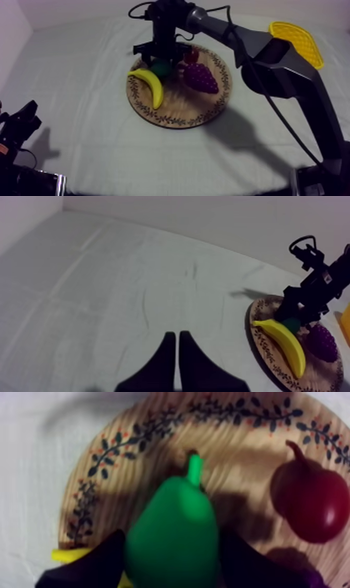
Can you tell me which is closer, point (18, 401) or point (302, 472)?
point (302, 472)

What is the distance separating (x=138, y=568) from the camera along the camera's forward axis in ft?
0.320

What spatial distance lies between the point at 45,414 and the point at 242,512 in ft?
0.591

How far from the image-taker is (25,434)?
14.3 centimetres

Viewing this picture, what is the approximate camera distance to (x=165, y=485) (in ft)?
0.360

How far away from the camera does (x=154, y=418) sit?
0.404 feet

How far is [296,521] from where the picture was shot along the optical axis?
107mm

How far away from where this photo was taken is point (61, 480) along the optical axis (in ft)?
0.492

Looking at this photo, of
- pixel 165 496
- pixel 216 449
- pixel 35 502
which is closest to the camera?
pixel 165 496

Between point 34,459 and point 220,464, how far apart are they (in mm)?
161

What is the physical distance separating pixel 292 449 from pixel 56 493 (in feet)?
0.625

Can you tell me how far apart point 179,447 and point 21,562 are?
231 millimetres

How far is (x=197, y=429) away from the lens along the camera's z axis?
0.125m

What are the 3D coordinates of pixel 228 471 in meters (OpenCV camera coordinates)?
(0.032, -0.014, 0.134)

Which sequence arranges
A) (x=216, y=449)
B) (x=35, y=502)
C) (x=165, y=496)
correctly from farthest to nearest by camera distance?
(x=35, y=502) > (x=216, y=449) > (x=165, y=496)

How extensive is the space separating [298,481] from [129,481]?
11.1 cm

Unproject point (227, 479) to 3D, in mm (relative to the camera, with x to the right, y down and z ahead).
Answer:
(32, -8, 136)

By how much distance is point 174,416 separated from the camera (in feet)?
0.401

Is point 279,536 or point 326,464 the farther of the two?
point 279,536

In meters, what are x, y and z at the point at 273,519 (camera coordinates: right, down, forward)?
(0.070, 0.021, 0.141)

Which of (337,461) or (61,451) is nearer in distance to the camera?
(337,461)

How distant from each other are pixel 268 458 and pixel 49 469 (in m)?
0.176

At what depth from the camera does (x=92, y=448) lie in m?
0.130
